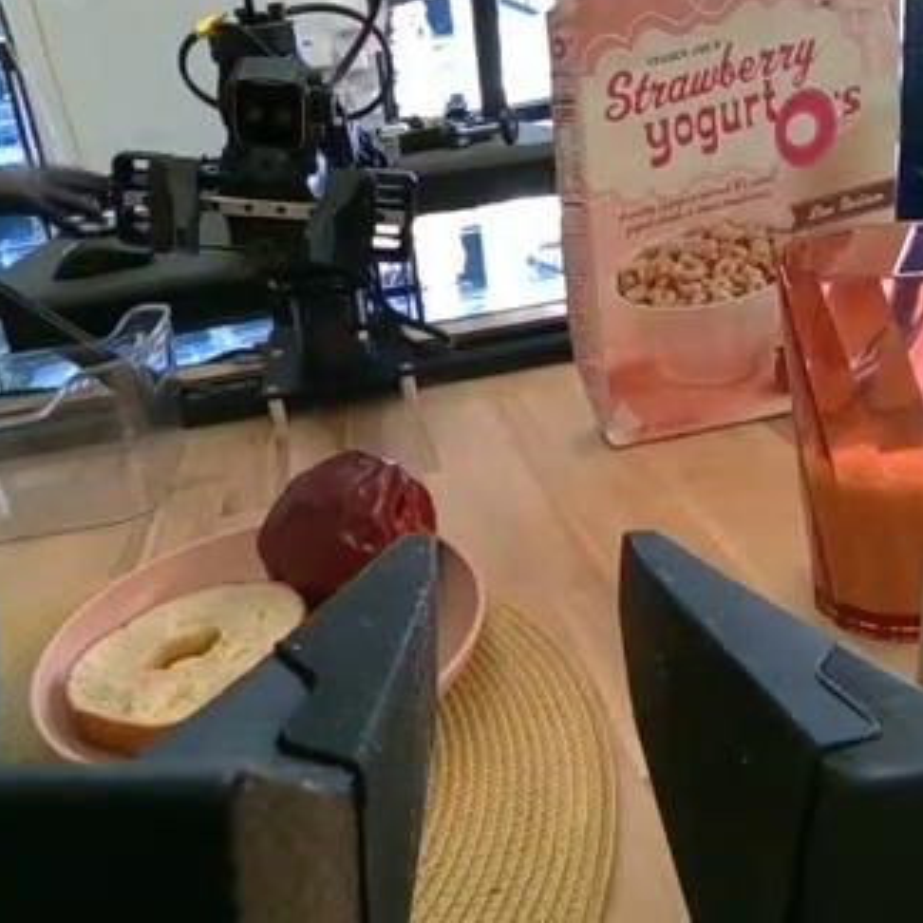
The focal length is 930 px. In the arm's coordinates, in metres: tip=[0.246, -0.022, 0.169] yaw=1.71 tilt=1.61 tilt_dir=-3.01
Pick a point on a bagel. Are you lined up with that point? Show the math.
Bagel: pixel (158, 668)
Going straight down, the gripper lands: below the picture
Gap right in the picture ≈ -0.158 m
Gap up in the picture ≈ 0.247 m
Picture right, in the arm's axes = (cos(yaw), sin(yaw)) = (cos(1.71), sin(1.71)) = (-0.139, 0.990)
Picture up, in the arm's axes = (-sin(yaw), cos(yaw)) = (-0.990, -0.139)
Move = gap right × picture right + gap up × picture up = -0.158 × (-0.139, 0.990) + 0.247 × (-0.990, -0.139) = (-0.223, -0.191) m
Target = tip + move = (0.246, -0.022) + (-0.223, -0.191) = (0.023, -0.213) m
Length of the move = √((-0.223)² + (-0.191)²) = 0.294 m
Lined up (within 0.02 m)? 0.294 ≥ 0.02, so no
